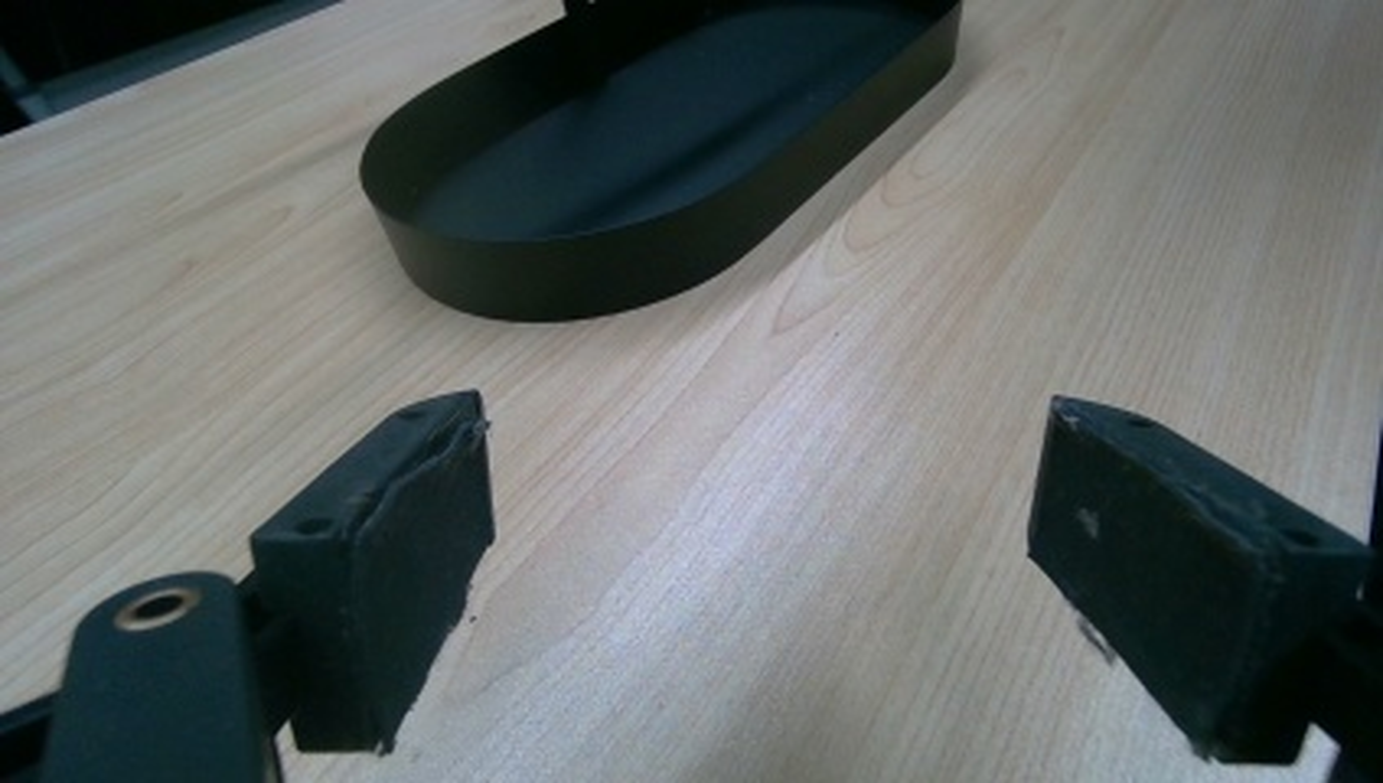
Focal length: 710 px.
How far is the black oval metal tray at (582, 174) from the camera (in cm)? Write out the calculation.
Physical span ≈ 17.7 cm
Edges: (363, 159), (849, 159)
Span in pixels = 849 − 363 = 486 px
Depth = focal length × physical span / span in pixels = 710 × 17.7 / 486 = 25.9 cm
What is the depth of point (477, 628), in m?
0.15
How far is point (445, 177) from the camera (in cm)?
28.9
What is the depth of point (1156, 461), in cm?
7.4
